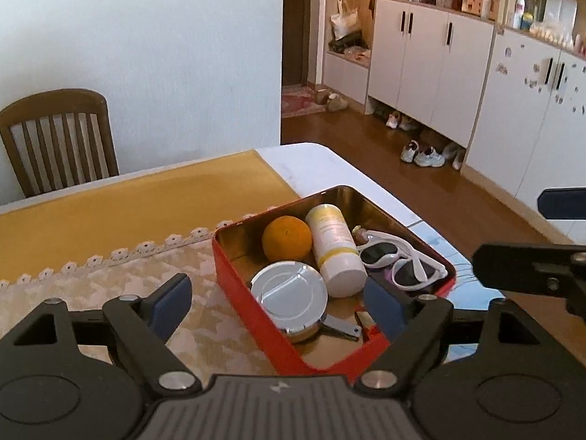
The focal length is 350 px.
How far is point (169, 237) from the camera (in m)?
0.418
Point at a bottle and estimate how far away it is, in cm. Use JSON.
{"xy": [334, 244], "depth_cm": 34.4}
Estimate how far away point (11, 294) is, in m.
0.318
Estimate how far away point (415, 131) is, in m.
2.391
